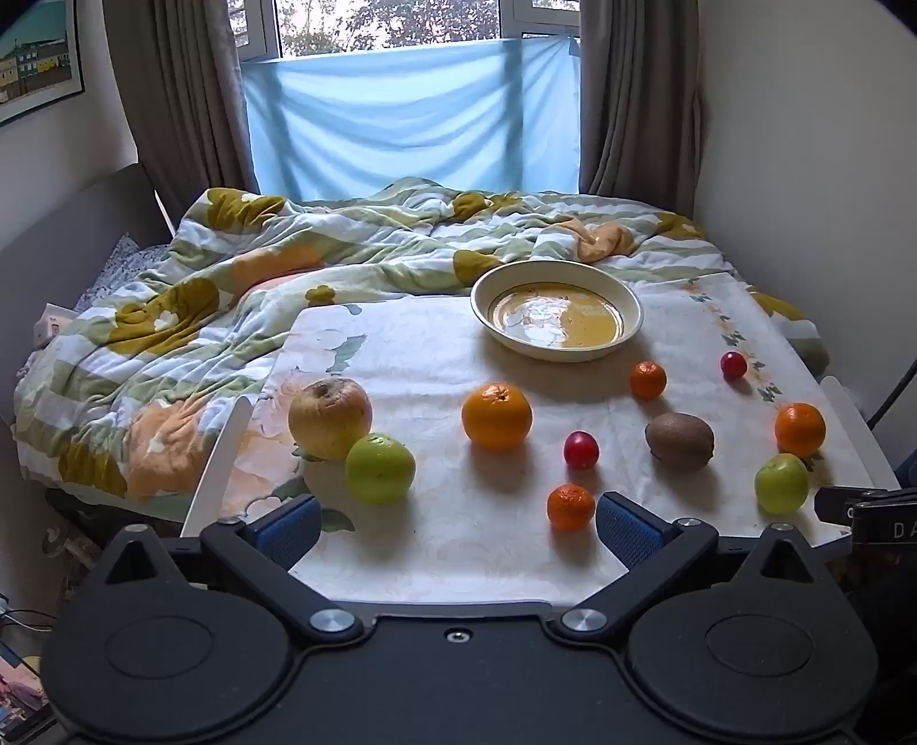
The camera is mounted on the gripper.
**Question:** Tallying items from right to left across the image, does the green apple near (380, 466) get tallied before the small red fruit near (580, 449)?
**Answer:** no

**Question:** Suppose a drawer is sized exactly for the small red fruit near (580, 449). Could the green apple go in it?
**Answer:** no

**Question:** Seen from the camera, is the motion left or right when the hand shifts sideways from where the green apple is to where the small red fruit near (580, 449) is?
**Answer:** right

